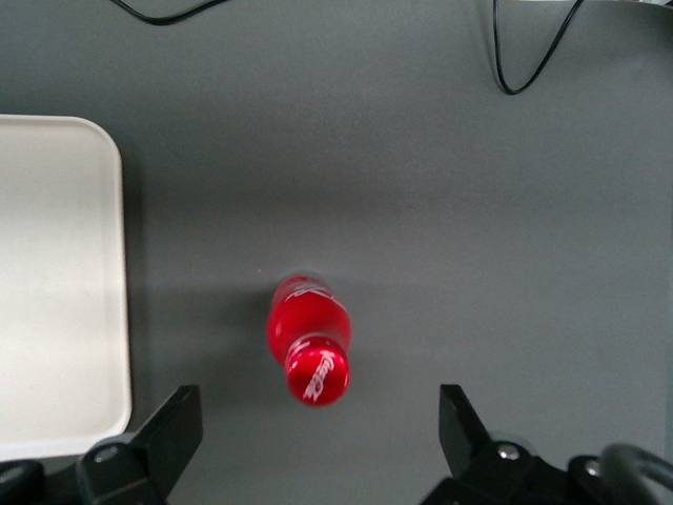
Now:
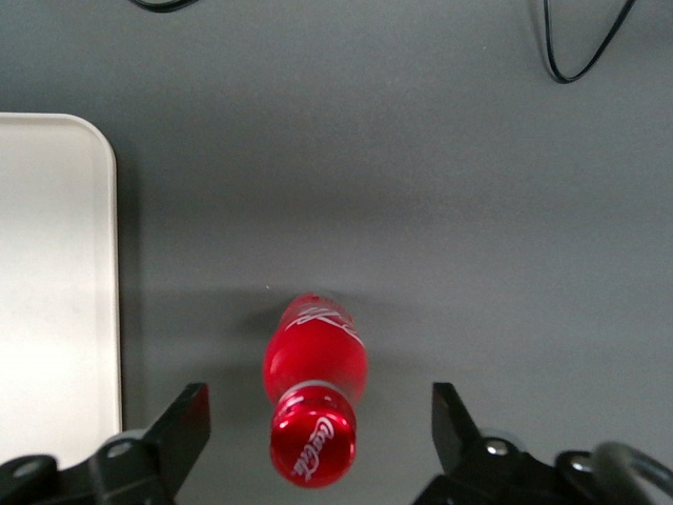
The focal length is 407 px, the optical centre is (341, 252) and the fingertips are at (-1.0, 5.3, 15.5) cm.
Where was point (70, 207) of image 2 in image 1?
[79, 200]
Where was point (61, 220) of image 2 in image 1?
[71, 212]
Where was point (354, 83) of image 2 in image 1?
[333, 92]
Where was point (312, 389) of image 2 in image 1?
[314, 338]
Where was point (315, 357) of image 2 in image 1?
[312, 319]
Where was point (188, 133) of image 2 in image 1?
[186, 134]
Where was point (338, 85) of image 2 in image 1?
[319, 93]
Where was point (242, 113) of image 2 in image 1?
[234, 117]
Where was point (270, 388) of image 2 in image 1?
[275, 347]
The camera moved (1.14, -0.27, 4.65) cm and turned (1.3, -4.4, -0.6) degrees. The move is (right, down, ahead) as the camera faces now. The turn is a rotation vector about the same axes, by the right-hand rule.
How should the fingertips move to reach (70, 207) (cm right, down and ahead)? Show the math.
Same point in image 1: (79, 200)
Lens distortion: small
Without the rotation = (79, 200) rotated by (-1.3, 4.4, 0.6) degrees = (122, 209)
Shift in x = 122 − 70 = 52 px
Pixels from centre = 122 − 341 = -219 px
Depth = (focal length × move right − pixels from centre × move ahead) ÷ shift = (407 × 1.14 − (-219) × 4.65) ÷ 52 = (463.98 − (-1018.35)) ÷ 52 = 1482.33 ÷ 52 = 28.5 cm
Right of the camera ≈ -19.2 cm
Down from the camera ≈ -3.2 cm
From the fingertips = (right, down, depth) − fingertips = (-19.2, -3.2, 28.5) − (-1.0, 5.3, 15.5) = (-18.2, -8.5, 13.0) cm
Between the fingers? no
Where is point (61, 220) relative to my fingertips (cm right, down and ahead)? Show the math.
Same point in image 1: (71, 212)
Lens distortion: small
Without the rotation = (71, 212) rotated by (-1.3, 4.4, 0.6) degrees = (115, 220)
Shift in x = 115 − 61 = 54 px
Pixels from centre = 115 − 341 = -226 px
Depth = (focal length × move right − pixels from centre × move ahead) ÷ shift = (407 × 1.14 − (-226) × 4.65) ÷ 54 = (463.98 − (-1050.9)) ÷ 54 = 1514.88 ÷ 54 = 28.1 cm
Right of the camera ≈ -19.6 cm
Down from the camera ≈ -2.3 cm
From the fingertips = (right, down, depth) − fingertips = (-19.6, -2.3, 28.1) − (-1.0, 5.3, 15.5) = (-18.6, -7.6, 12.6) cm
Between the fingers? no
